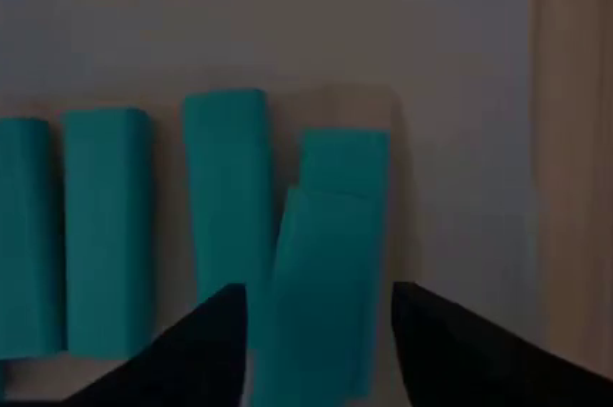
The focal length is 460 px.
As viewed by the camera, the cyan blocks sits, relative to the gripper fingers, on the left.
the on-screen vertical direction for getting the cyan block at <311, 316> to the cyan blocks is up
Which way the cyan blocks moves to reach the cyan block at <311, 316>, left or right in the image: right.
